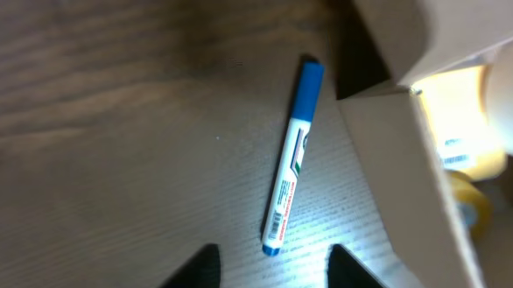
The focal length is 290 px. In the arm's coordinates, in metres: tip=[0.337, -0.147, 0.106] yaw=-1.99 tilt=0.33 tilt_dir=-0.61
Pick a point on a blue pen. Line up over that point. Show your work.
Blue pen: at (313, 70)
Spot straight below the gripper: (260, 181)
Offset right in the image: about 0.035 m
Offset up in the image: about 0.079 m
Image right, in the arm's axes = (cos(yaw), sin(yaw)) = (cos(-1.99), sin(-1.99)) = (-0.407, -0.913)
Image up, in the arm's axes = (-sin(yaw), cos(yaw)) = (0.913, -0.407)
Move = offset right * image right + offset up * image up = 0.035 * (-0.407, -0.913) + 0.079 * (0.913, -0.407) = (0.058, -0.064) m
Target = tip + move = (0.337, -0.147) + (0.058, -0.064) = (0.395, -0.211) m
Length of the move = sqrt(0.058^2 + (-0.064)^2) = 0.086 m
Already lined up (within 0.02 m)? 0.086 >= 0.02, so no
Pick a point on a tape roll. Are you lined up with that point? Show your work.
Tape roll: at (473, 201)
Spot straight below the gripper: (260, 181)
Offset right in the image: about 0.143 m
Offset up in the image: about -0.007 m
Image right, in the arm's axes = (cos(yaw), sin(yaw)) = (cos(-1.99), sin(-1.99)) = (-0.407, -0.913)
Image up, in the arm's axes = (-sin(yaw), cos(yaw)) = (0.913, -0.407)
Move = offset right * image right + offset up * image up = 0.143 * (-0.407, -0.913) + (-0.007) * (0.913, -0.407) = (-0.065, -0.128) m
Target = tip + move = (0.337, -0.147) + (-0.065, -0.128) = (0.272, -0.275) m
Length of the move = sqrt((-0.065)^2 + (-0.128)^2) = 0.144 m
Lined up (within 0.02 m)? 0.144 >= 0.02, so no
